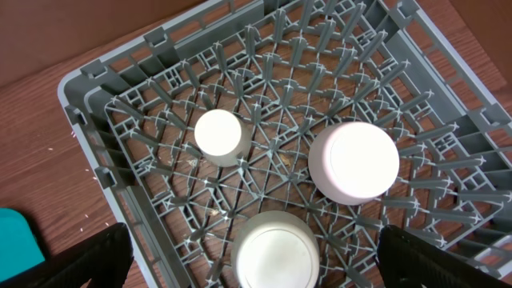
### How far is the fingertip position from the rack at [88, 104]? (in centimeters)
39.5 cm.

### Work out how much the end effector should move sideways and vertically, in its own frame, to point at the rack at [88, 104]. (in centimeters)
25.1 cm left, 3.7 cm down.

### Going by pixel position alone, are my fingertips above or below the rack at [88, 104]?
Below.

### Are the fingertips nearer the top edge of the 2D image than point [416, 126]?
No.

